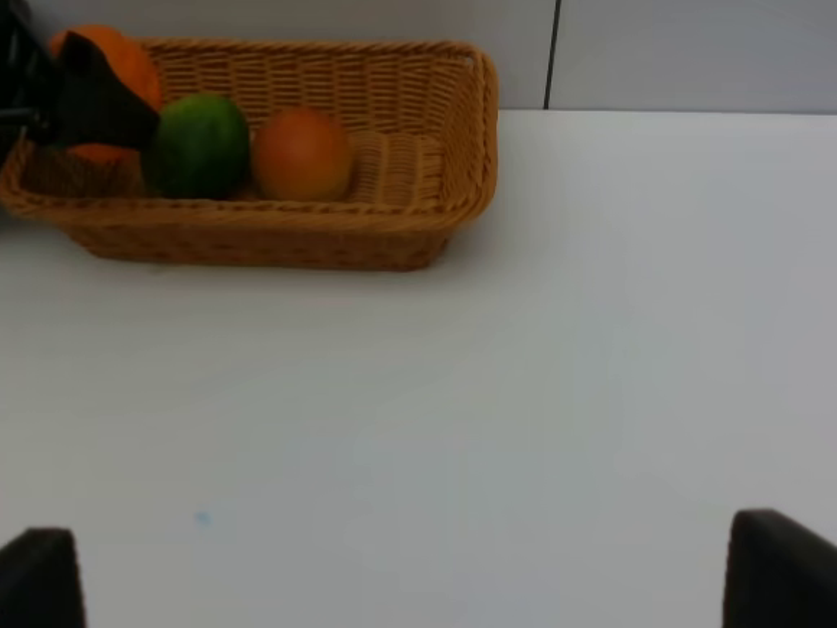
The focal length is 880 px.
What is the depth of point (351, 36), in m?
0.622
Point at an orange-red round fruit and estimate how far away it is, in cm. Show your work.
Pixel: (300, 152)
Opposite edges: (251, 154), (355, 154)
Size in pixels = 355 - 251 = 104 px
Real size ≈ 6.8 cm
Distance = focal length · real size / size in pixels = 880 · 6.8 / 104 = 57.5 cm
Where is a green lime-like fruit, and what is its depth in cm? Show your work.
Pixel: (199, 143)
Opposite edges: (150, 146), (248, 146)
Size in pixels = 248 - 150 = 98 px
Real size ≈ 6.3 cm
Distance = focal length · real size / size in pixels = 880 · 6.3 / 98 = 56.6 cm
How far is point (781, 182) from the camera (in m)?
0.594
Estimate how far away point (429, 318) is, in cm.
52.2
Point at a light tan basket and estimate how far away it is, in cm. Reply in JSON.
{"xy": [276, 243], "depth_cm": 52.2}
